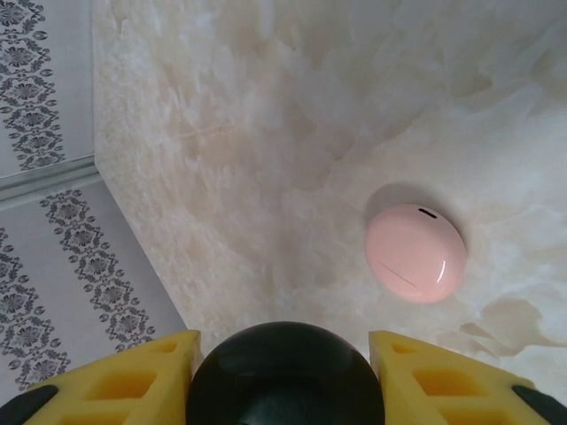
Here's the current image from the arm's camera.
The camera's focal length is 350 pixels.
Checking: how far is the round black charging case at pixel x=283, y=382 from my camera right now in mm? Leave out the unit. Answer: 72
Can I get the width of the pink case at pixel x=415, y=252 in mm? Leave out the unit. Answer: 48
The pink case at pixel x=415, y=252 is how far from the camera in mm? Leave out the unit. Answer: 158
